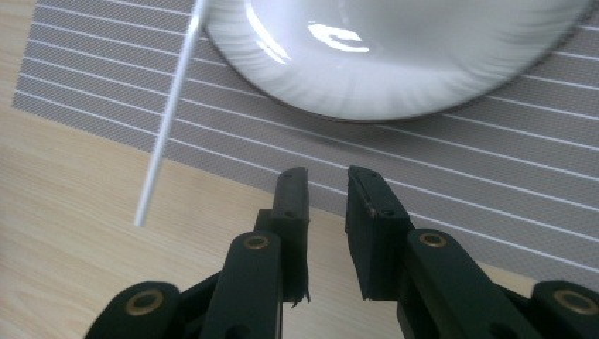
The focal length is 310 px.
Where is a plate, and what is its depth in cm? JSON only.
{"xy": [379, 60], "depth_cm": 15.1}
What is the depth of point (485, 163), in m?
0.15
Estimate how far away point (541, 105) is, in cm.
14.0
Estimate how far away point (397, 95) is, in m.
0.14
